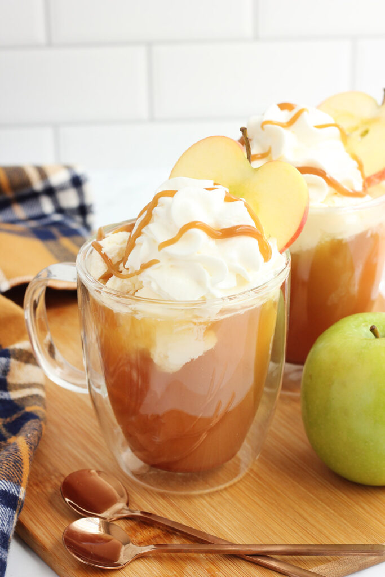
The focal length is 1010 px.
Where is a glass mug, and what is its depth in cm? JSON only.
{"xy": [172, 375], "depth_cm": 44.4}
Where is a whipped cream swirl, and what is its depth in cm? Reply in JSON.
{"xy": [191, 250], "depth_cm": 42.9}
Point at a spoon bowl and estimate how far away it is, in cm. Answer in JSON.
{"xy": [95, 494], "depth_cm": 46.5}
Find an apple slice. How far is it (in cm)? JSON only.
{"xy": [251, 185], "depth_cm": 46.8}
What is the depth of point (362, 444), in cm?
46.1
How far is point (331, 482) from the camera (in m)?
0.48
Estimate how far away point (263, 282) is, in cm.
44.3
